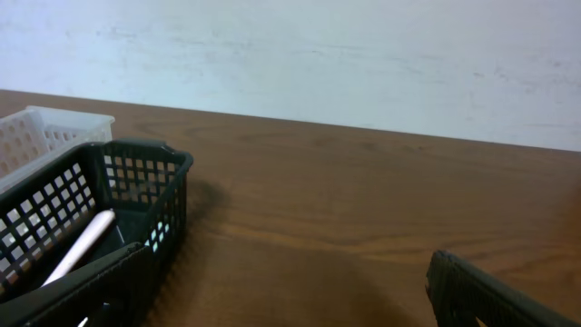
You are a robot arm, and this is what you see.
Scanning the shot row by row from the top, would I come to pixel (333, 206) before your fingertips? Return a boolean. true
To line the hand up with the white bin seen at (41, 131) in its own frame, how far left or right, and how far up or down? 31.1 centimeters left / 4.5 centimeters down
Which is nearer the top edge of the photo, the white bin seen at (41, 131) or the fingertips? the white bin seen at (41, 131)
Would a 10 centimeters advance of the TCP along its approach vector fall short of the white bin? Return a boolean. true
